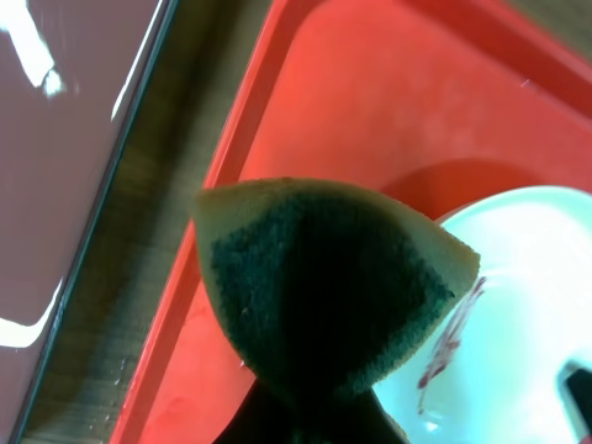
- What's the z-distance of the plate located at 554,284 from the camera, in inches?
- 8.8 inches
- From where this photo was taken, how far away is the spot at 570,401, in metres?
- 0.230 metres
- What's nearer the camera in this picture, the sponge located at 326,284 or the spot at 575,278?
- The sponge located at 326,284
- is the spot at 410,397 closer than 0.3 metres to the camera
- Yes
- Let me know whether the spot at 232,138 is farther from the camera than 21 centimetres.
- No
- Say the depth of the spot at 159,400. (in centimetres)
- 18.9 centimetres
